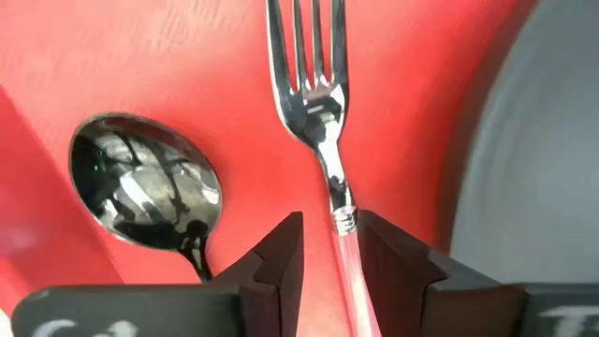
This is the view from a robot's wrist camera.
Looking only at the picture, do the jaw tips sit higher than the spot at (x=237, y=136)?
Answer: No.
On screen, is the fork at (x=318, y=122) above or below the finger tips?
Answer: Above.
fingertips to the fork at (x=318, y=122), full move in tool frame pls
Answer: 0.2 inches to the left, 1.4 inches up and 0.5 inches forward.
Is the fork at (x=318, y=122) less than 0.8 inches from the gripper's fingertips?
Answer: No.
